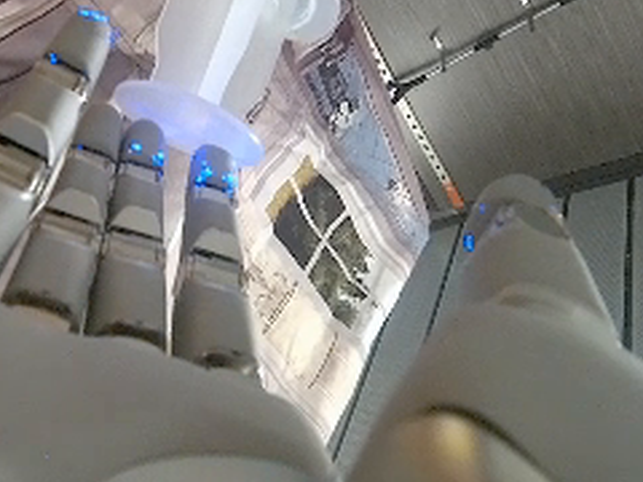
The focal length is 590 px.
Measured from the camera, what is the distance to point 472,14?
6.857ft

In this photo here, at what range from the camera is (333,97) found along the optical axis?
1.108 meters

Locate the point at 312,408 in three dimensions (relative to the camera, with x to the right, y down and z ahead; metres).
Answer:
(-0.024, 0.226, 0.913)

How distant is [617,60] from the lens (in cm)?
207.6

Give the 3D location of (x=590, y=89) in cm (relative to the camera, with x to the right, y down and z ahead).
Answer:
(83.8, -46.5, 215.5)

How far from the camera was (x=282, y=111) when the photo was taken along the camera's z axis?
993mm

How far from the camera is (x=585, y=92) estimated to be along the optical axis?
2.164 m

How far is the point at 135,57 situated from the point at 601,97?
70.87 inches

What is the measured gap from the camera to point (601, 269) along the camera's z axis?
2.022 metres

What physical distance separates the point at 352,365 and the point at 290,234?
21.6 cm

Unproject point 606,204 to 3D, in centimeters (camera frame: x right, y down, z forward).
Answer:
(89.6, -12.1, 221.5)

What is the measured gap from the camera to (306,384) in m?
0.921

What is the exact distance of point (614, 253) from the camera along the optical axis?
2041 millimetres

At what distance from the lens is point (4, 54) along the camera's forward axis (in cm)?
60.5
